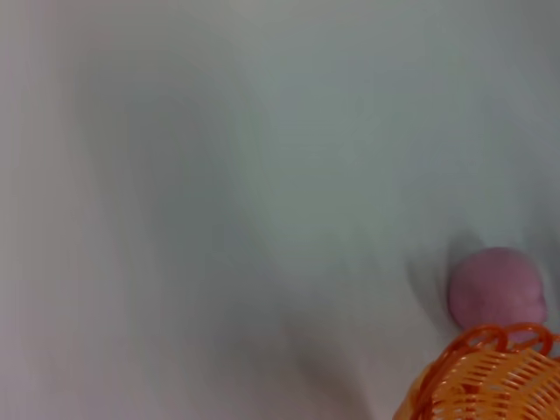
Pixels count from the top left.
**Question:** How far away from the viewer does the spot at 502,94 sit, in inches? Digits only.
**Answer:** 19.3

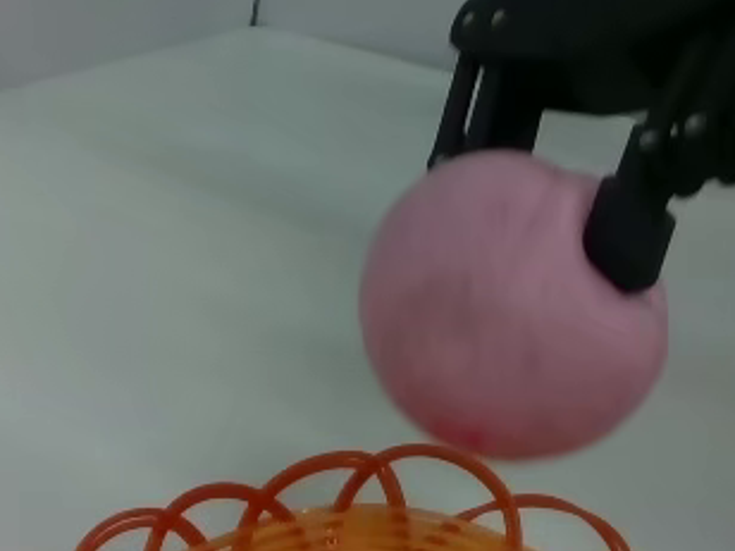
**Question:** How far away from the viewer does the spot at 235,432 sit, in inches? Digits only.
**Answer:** 17.3

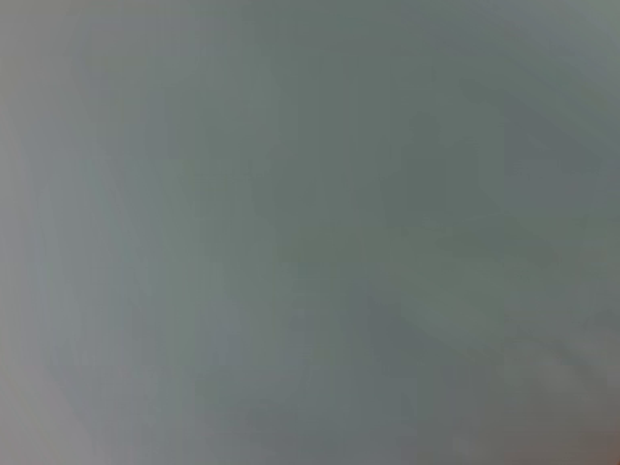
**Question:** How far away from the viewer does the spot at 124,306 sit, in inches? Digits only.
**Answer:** 9.4

